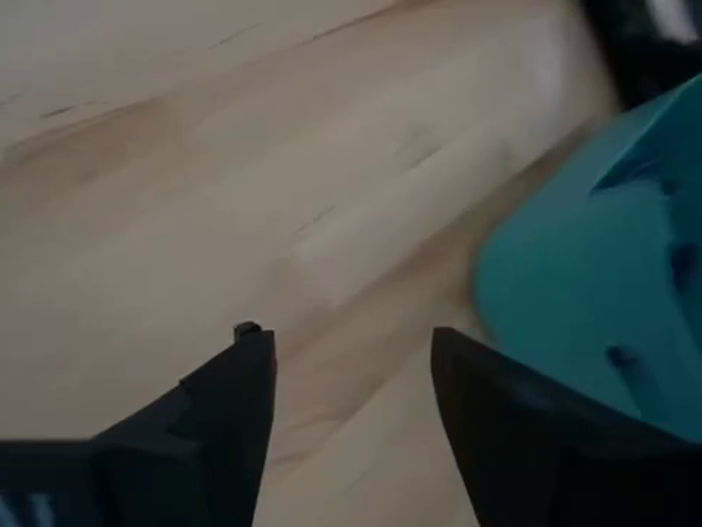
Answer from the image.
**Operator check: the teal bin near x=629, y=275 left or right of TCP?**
right

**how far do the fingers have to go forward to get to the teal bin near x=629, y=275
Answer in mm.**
96

